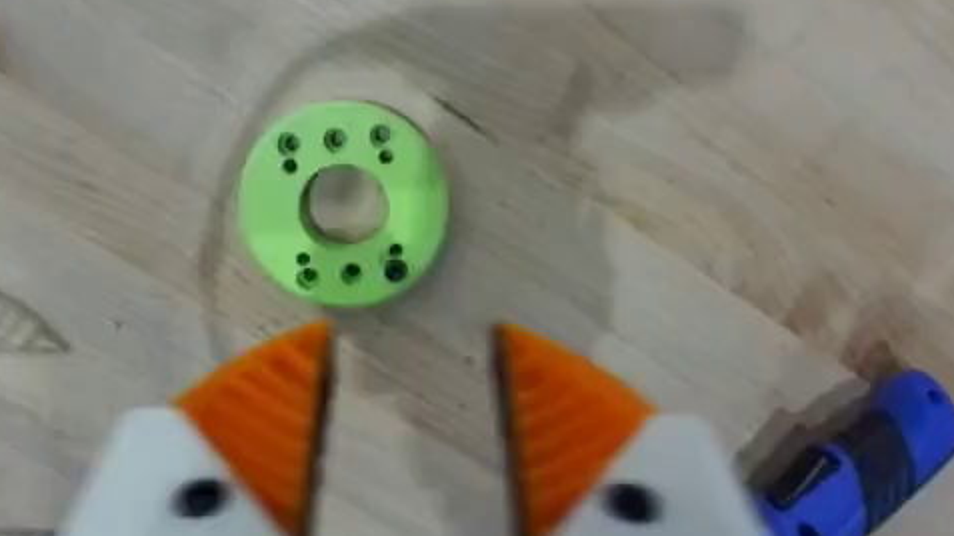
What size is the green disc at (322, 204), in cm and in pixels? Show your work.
Physical size ≈ 8.6 cm
Endpoints: (241, 204), (447, 204)
Apparent size = 447 - 241 = 206 px
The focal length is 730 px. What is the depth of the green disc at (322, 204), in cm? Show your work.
Depth = focal length · physical size / apparent size = 730 · 8.6 / 206 = 30.5 cm
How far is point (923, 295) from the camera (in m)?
0.341
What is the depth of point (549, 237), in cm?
33.1
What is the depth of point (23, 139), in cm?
31.8
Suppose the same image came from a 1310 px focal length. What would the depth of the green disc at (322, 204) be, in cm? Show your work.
Depth = focal length · physical size / apparent size = 1310 · 8.6 / 206 = 54.7 cm
